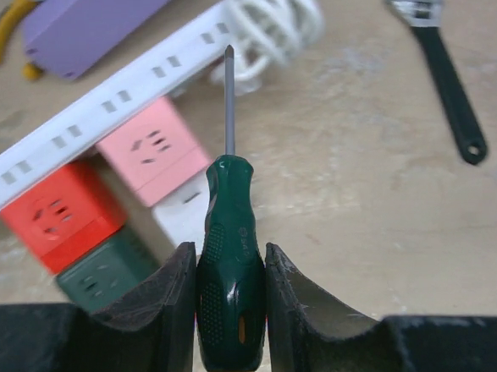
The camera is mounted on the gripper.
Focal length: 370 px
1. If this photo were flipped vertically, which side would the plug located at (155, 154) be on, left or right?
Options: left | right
left
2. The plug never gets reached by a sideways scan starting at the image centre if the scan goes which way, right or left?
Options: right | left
right
